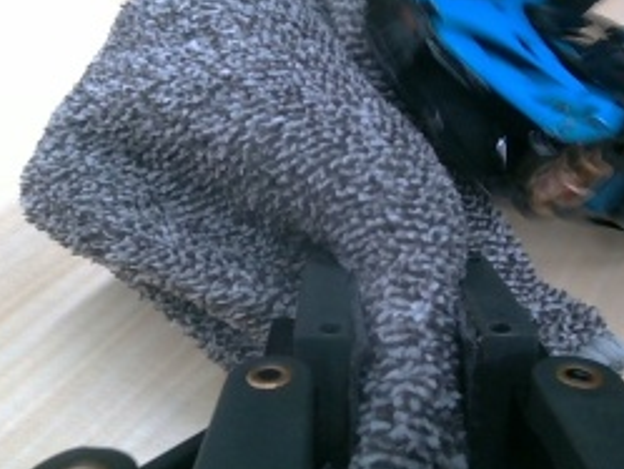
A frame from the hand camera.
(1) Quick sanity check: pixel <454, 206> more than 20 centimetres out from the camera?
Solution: no
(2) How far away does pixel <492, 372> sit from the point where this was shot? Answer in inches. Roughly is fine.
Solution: 3 inches
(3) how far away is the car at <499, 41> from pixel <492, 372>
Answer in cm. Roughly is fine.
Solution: 8 centimetres
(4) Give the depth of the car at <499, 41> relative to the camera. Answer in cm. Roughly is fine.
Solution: 12 centimetres
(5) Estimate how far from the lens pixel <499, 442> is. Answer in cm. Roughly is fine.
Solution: 7 centimetres
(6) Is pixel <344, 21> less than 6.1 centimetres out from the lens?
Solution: no
